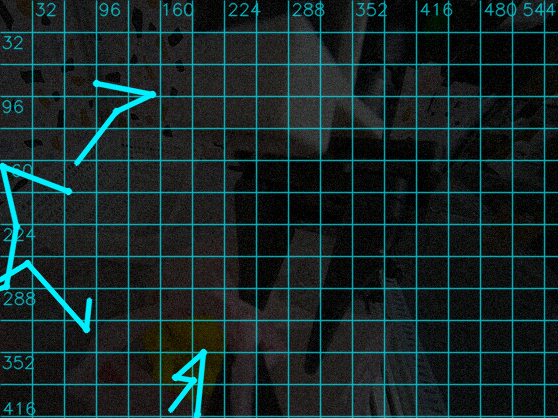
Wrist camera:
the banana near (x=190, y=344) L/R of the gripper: left
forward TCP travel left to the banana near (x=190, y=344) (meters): 0.135
